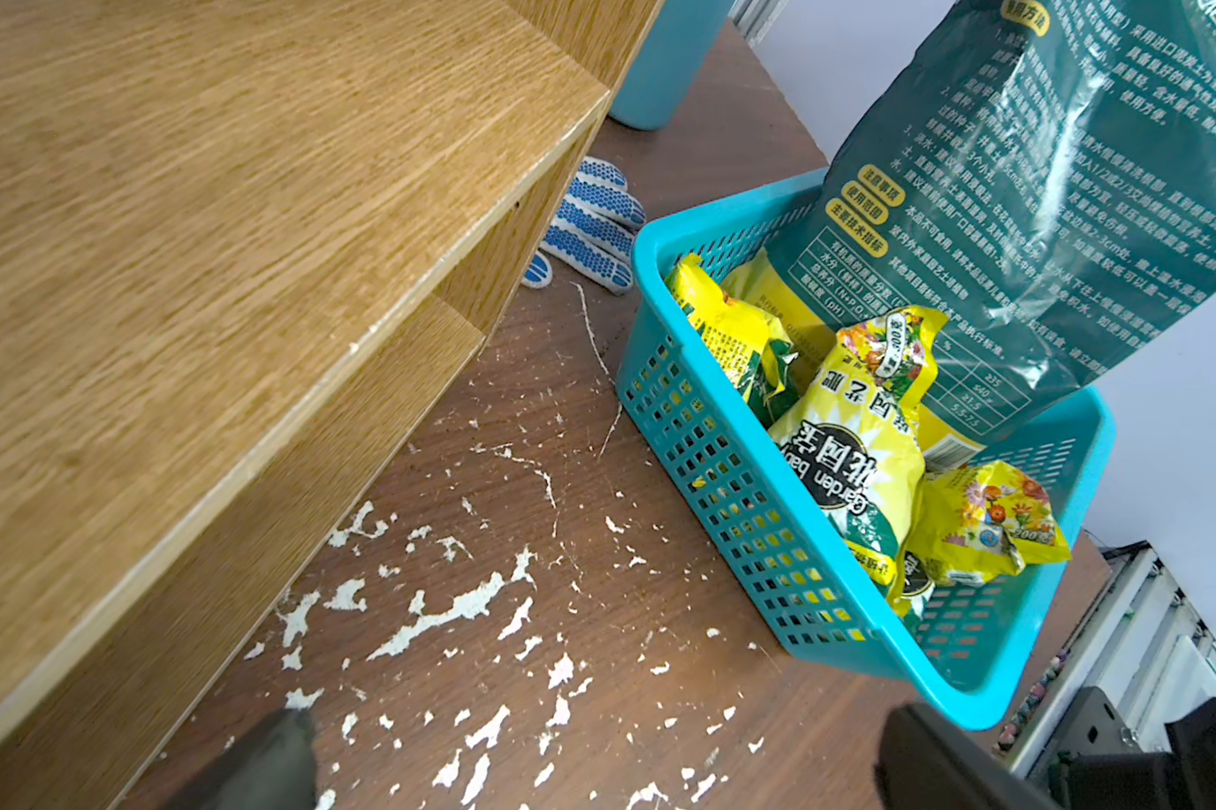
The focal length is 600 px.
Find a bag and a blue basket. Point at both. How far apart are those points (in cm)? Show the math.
Bag: pixel (1102, 130), depth ≈ 29.6 cm
Blue basket: pixel (748, 502), depth ≈ 31.0 cm
Offset in the image plane ≈ 24.6 cm
Depth offset = 31.0 - 29.6 = 1.4 cm
Distance = √(offset in the image plane² + depth offset²) = √(24.6² + 1.4²) = 24.6 cm
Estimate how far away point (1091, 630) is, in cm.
49.3
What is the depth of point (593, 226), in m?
0.439
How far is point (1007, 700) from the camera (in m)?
0.263
